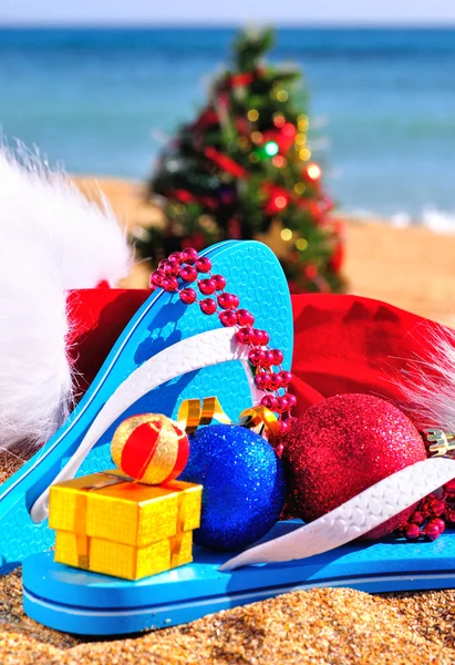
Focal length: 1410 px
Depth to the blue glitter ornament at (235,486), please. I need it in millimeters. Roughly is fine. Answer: 670 mm
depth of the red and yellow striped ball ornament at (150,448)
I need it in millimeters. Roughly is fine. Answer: 631 mm
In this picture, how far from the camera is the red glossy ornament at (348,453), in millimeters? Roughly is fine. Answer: 690 mm
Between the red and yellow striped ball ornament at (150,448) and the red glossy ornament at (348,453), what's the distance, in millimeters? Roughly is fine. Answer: 111 mm
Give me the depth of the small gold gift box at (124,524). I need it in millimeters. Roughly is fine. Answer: 623 mm
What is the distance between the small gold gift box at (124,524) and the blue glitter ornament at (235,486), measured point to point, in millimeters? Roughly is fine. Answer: 69 mm
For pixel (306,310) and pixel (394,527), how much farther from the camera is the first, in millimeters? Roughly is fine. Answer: 162 mm
